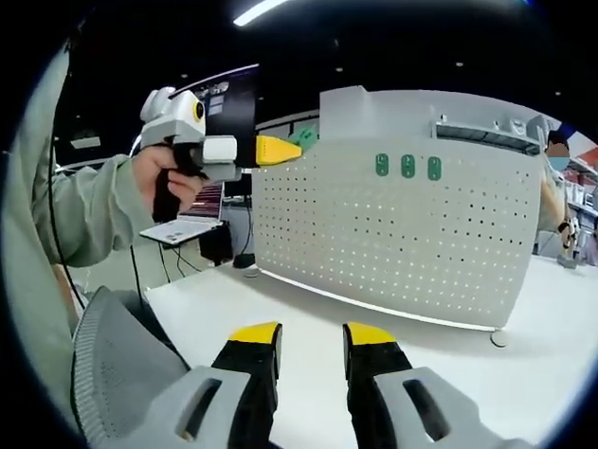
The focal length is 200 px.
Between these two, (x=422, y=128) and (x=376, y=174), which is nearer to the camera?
(x=376, y=174)

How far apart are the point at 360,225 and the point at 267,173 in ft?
0.932

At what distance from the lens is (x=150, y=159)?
0.155 m

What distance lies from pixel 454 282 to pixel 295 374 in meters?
0.333

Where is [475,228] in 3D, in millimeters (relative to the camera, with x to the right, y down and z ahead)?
(315, 5, 257)

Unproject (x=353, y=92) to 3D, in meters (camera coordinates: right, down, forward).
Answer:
(0.777, -1.990, 2.453)

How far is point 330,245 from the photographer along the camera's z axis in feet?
1.471

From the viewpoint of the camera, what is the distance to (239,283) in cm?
53.0

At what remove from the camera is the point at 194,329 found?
32.5cm

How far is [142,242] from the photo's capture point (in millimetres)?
2681

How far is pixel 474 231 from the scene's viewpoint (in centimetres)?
25.9

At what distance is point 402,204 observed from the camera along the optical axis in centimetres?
33.9

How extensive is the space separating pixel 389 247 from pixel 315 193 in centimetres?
20.0

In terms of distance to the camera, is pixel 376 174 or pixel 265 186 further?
pixel 265 186

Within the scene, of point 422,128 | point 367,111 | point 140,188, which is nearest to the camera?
point 140,188

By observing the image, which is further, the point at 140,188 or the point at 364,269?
the point at 364,269

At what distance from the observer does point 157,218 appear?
18.1 centimetres

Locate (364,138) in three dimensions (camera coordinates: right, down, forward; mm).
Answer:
(128, -172, 358)

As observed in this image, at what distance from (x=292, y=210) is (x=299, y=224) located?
39 millimetres

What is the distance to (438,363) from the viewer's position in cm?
21.3

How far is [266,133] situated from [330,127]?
219.4cm

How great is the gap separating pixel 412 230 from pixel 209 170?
344 millimetres

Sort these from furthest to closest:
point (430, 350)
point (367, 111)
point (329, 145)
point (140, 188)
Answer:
point (367, 111) > point (329, 145) > point (430, 350) > point (140, 188)
